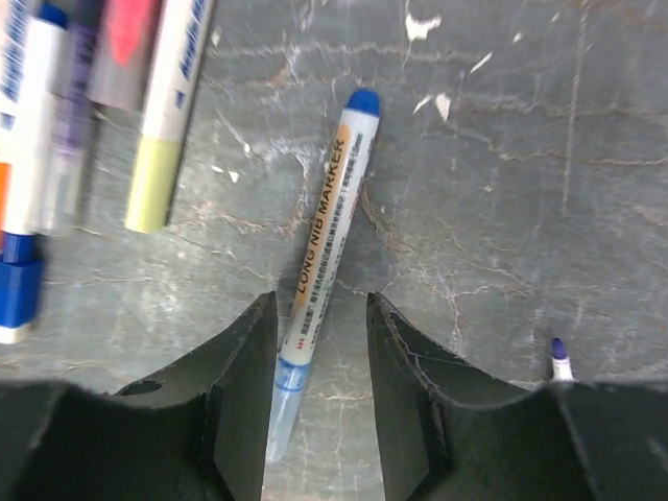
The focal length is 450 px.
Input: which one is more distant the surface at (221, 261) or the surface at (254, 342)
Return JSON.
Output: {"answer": "surface at (221, 261)"}
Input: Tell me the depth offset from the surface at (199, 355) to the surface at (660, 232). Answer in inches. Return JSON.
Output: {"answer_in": 2.6}
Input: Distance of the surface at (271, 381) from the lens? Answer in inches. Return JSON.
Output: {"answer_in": 5.0}
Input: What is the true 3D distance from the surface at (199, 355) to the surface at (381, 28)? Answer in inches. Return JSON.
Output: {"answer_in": 4.4}
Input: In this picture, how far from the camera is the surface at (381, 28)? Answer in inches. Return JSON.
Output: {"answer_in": 5.6}
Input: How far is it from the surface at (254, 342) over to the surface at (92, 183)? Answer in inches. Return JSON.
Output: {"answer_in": 3.7}
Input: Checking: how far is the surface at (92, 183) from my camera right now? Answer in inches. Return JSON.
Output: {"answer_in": 5.9}
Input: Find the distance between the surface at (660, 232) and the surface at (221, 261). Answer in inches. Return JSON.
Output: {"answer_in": 6.0}
